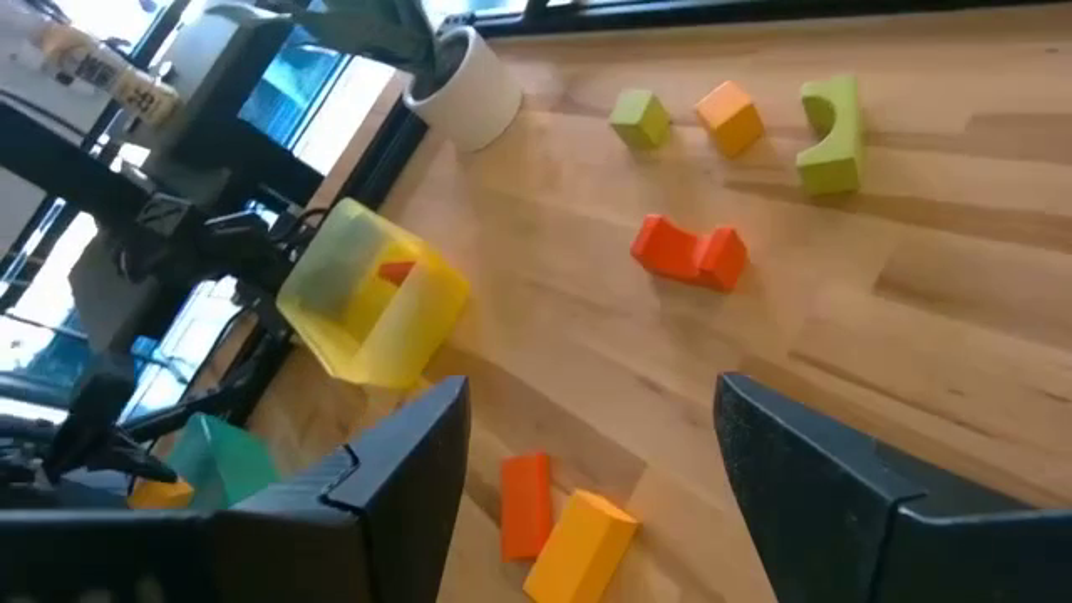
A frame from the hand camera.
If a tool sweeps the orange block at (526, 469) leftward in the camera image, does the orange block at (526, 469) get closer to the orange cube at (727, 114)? no
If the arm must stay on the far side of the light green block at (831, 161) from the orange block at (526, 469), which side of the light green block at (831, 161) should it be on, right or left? right
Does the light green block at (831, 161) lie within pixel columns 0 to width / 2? no
